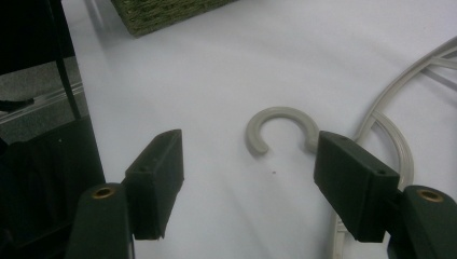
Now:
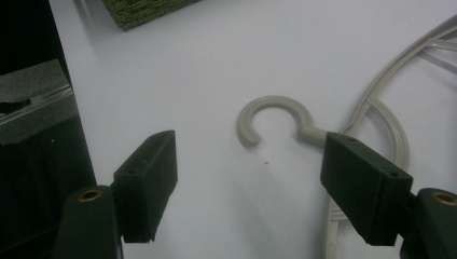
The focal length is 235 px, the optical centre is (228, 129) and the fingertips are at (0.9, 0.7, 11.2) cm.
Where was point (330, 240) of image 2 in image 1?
[337, 250]
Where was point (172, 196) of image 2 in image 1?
[179, 196]
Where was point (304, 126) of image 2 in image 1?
[311, 138]
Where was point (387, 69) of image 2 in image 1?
[392, 85]
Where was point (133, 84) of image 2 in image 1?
[143, 89]
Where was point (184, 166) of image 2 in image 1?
[192, 172]
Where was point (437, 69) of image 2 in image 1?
[439, 86]
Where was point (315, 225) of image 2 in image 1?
[321, 235]
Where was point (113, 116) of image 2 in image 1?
[123, 118]
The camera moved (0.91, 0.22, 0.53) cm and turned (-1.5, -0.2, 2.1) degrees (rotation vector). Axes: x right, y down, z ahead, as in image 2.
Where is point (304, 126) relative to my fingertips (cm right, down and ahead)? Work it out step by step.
Match in image 1: (311, 138)
Lens distortion: small
With the camera's turn undone = (311, 138) rotated by (1.5, 0.2, -2.1) degrees = (312, 129)
Shift in x = 312 − 304 = 8 px, too small to triangulate
Estimated depth ≈ 20.0 cm
Right of the camera = (x − centre x) × depth ÷ focal length = (304 − 228) × 20.0 ÷ 235 = 6.5 cm
Down from the camera = (y − centre y) × depth ÷ focal length = (126 − 129) × 20.0 ÷ 235 = -0.3 cm
Offset = (right, down, depth) − fingertips = (6.5, -0.3, 20.0) − (0.9, 0.7, 11.2) = (5.6, -1.0, 8.8) cm
Would closing now pinch that exact spot? no
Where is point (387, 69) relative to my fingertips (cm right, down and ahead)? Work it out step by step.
Match in image 1: (392, 85)
Lens distortion: small
With the camera's turn undone = (392, 85) rotated by (1.5, 0.2, -2.1) degrees = (392, 72)
Shift in x = 392 − 387 = 5 px, too small to triangulate
Estimated depth ≈ 22.8 cm
Right of the camera ≈ 15.6 cm
Down from the camera ≈ -5.8 cm
Offset = (right, down, depth) − fingertips = (15.6, -5.8, 22.8) − (0.9, 0.7, 11.2) = (14.7, -6.5, 11.6) cm
Would closing now pinch that exact spot? no
